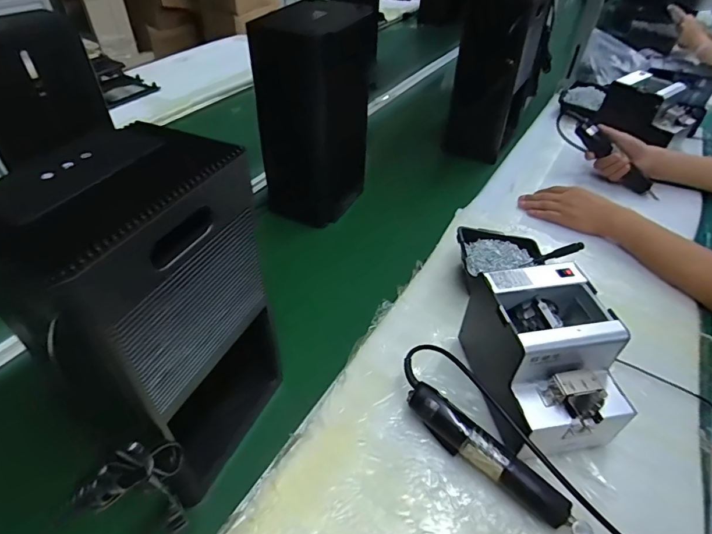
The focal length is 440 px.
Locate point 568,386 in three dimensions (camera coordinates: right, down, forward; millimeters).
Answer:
(230, 129, 480)

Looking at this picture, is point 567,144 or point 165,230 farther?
point 567,144

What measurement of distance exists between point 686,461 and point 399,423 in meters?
0.338

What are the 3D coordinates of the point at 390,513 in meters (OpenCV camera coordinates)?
(0.037, 0.264, 0.471)

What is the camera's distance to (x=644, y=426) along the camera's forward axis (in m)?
0.555

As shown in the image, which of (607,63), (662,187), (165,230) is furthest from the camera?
(607,63)

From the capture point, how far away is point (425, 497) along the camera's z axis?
0.485m

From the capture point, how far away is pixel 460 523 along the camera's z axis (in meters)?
0.467

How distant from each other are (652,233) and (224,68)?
1.239 m

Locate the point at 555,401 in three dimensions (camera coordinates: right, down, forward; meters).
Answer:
(0.219, 0.148, 0.486)

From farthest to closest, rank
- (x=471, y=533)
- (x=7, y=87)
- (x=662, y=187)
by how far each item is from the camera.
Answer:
(x=662, y=187)
(x=7, y=87)
(x=471, y=533)

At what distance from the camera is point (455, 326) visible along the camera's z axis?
65.3 centimetres

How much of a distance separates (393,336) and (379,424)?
0.138 metres

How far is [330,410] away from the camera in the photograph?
0.555 meters

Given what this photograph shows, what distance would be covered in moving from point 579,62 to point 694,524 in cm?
137.6

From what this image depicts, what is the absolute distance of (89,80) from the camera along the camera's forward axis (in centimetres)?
74.4

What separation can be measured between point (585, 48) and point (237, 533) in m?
1.617

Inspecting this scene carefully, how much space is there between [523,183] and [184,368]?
85.1cm

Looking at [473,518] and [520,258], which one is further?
[520,258]

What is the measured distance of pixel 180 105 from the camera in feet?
4.214

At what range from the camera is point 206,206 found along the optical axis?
34.9 cm

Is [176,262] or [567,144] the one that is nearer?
[176,262]

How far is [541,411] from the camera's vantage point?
0.496m
